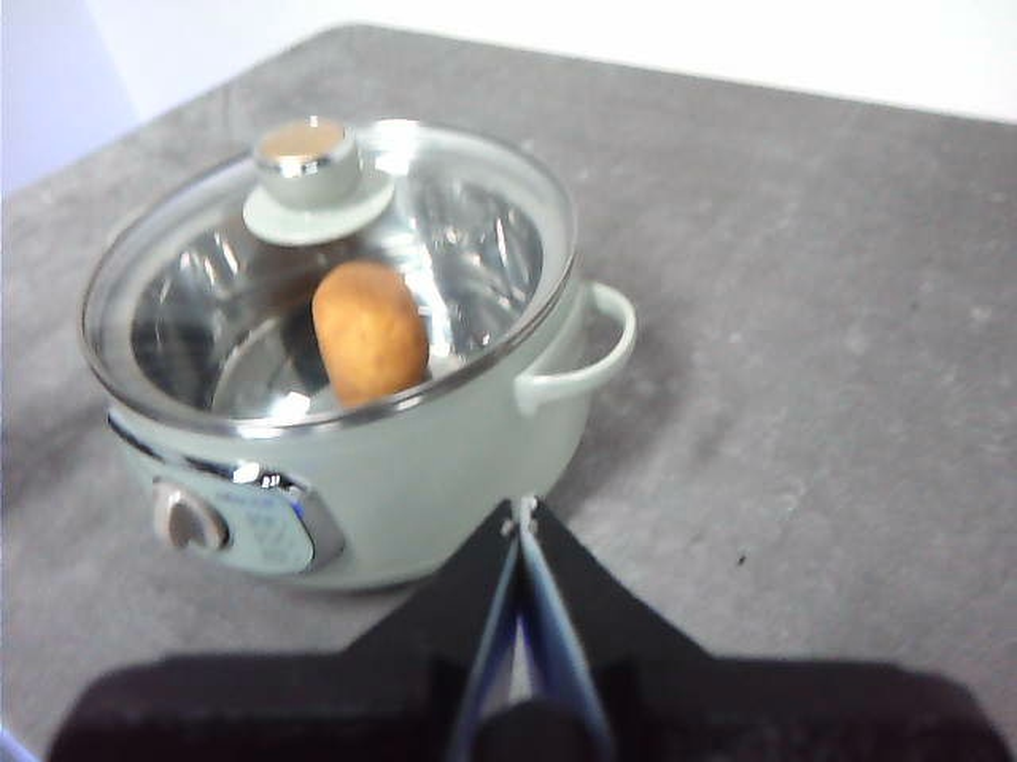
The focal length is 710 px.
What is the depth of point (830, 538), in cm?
36.8
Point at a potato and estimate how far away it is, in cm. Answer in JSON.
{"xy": [369, 332], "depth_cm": 35.7}
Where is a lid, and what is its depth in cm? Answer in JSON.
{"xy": [342, 270], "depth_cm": 38.1}
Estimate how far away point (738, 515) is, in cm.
38.3
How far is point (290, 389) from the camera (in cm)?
42.5
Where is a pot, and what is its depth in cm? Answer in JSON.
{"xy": [399, 461], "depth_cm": 29.3}
